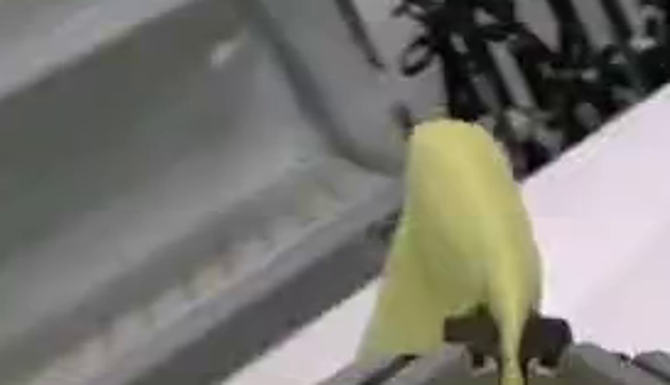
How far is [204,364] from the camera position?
1.365m

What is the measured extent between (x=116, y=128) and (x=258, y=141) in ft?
0.732

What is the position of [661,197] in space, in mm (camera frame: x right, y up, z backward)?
(206, -4, -489)

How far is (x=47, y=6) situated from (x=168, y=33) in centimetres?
18.9

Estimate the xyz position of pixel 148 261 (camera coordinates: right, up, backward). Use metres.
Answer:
(-0.286, -0.105, -1.344)

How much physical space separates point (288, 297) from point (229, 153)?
0.847ft

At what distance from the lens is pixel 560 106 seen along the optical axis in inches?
44.72

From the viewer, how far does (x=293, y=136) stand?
1.399 m

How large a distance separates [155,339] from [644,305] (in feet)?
2.352

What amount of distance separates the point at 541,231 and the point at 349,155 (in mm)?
747

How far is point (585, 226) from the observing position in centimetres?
50.7

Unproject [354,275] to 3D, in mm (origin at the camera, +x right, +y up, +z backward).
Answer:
(38, -139, -1395)

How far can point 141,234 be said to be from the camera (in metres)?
1.366

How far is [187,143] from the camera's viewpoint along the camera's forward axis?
1.367 m

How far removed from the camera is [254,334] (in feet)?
4.523

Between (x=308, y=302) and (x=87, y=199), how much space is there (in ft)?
1.266

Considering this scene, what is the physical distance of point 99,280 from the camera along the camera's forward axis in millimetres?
1353

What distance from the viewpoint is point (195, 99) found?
4.472ft
